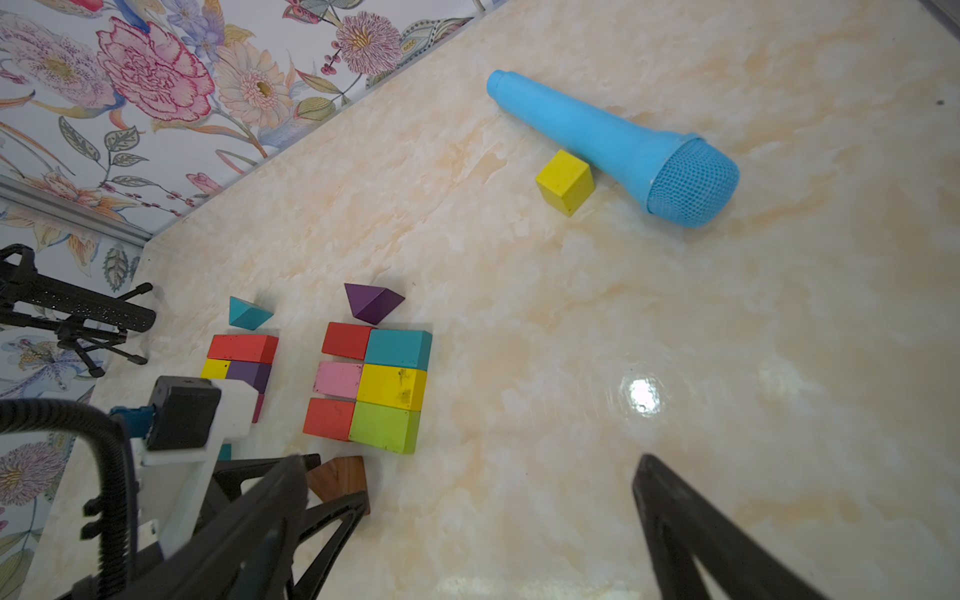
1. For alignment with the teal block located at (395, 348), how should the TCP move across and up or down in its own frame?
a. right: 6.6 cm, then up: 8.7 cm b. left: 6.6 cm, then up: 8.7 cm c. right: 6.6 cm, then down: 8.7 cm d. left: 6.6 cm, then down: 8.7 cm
d
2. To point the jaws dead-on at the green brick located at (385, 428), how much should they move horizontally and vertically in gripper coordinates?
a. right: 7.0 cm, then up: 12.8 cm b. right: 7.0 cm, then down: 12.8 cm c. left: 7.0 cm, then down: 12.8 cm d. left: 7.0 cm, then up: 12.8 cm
c
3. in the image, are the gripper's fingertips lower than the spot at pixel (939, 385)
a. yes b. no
a
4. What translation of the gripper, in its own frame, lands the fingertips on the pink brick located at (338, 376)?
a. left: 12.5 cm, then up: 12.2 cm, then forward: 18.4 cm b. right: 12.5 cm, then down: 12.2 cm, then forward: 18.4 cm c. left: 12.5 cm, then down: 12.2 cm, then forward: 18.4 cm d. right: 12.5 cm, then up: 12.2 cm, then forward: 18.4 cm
c
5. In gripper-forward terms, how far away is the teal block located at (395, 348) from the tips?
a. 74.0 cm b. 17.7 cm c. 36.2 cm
b
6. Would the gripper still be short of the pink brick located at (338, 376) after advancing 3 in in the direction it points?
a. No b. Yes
b
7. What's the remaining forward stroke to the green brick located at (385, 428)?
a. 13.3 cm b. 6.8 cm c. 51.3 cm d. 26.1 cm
a
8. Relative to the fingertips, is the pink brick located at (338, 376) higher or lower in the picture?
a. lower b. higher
b
